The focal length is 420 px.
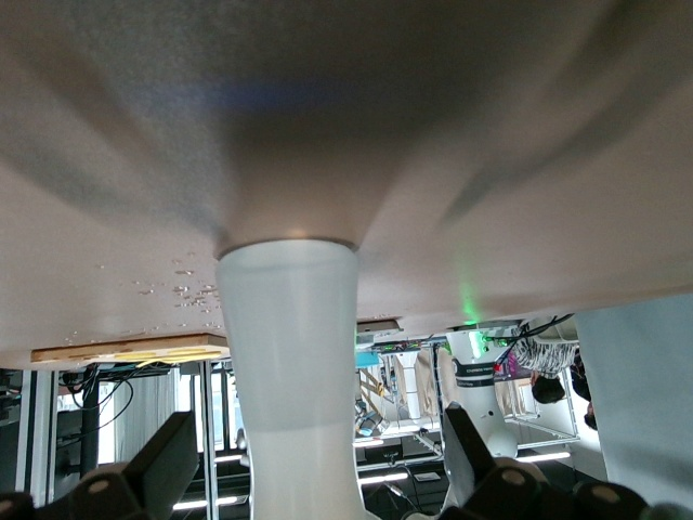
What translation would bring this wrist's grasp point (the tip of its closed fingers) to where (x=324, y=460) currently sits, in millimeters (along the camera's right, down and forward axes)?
(0, 24, 12)

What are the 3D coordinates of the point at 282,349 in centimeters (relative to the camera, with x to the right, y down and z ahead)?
(-2.9, 3.8, 18.0)

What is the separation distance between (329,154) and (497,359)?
1.320 metres

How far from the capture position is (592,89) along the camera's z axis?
0.303 ft

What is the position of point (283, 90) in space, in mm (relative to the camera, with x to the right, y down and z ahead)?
(-13, -34, 83)

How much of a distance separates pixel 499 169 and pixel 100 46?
10.9 centimetres

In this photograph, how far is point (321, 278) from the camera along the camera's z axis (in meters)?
0.186

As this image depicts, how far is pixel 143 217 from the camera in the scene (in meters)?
0.141

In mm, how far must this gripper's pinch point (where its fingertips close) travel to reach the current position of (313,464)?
27

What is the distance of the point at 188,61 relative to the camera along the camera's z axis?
0.071m

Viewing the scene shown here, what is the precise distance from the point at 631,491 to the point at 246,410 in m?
0.145

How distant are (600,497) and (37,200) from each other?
6.48 inches

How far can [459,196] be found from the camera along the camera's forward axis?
0.500ft

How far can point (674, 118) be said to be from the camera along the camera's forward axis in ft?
0.360

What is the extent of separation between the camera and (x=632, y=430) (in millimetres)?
1746

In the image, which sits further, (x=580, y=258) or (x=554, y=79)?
(x=580, y=258)

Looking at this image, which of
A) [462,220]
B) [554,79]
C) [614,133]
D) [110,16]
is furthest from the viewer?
[462,220]

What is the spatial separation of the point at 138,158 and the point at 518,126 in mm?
95

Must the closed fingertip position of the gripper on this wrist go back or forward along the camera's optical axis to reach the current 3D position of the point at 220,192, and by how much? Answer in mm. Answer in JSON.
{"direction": "back", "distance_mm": 36}

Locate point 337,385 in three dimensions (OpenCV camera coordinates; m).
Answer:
(-0.005, 0.055, 0.185)

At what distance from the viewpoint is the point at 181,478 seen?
5.25 inches

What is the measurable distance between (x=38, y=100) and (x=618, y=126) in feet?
0.440

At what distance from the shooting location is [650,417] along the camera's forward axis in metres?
1.652

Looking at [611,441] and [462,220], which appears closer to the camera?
[462,220]

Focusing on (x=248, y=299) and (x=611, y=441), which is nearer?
(x=248, y=299)

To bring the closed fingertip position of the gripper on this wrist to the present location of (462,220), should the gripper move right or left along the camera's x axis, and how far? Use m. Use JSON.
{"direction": "right", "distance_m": 0.060}

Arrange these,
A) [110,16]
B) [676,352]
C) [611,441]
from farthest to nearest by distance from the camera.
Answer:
[611,441] > [676,352] > [110,16]
